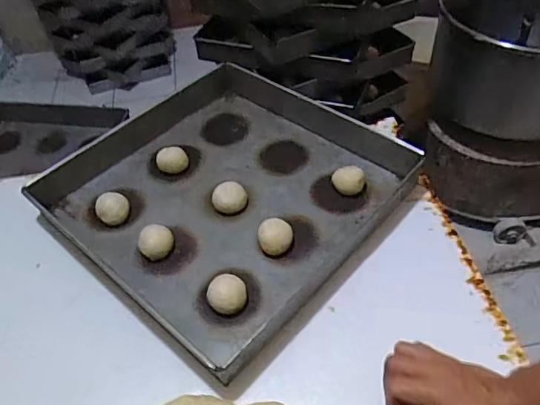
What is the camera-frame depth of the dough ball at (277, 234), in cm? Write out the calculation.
Opposite edges: (275, 217), (275, 257)
Actual span across the view: about 5.3 cm
Apparent span = 257 - 217 = 40 px
Focal length: about 490 px
Distance from the camera = focal length * actual span / apparent span = 490 * 5.3 / 40 = 64.9 cm
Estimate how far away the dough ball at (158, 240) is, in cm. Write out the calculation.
Opposite edges: (155, 223), (155, 261)
Actual span across the view: about 5.0 cm
Apparent span = 261 - 223 = 38 px
Distance from the camera = focal length * actual span / apparent span = 490 * 5.0 / 38 = 64.5 cm
